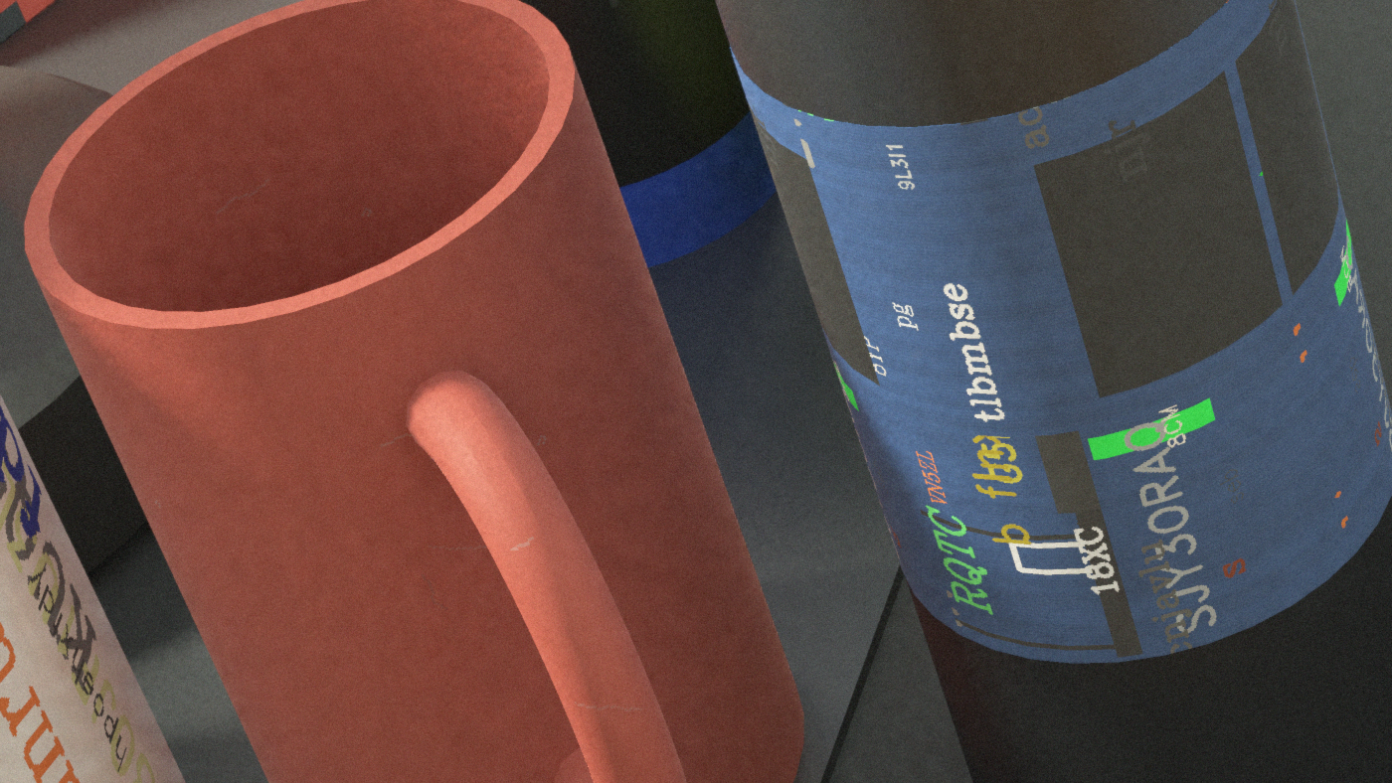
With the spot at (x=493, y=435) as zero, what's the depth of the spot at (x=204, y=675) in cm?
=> 12.9 cm.
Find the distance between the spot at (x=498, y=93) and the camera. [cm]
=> 51.6 cm.
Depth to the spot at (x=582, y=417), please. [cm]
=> 48.8 cm.
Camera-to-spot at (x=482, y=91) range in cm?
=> 51.7 cm.
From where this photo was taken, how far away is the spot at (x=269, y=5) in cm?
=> 73.3 cm.
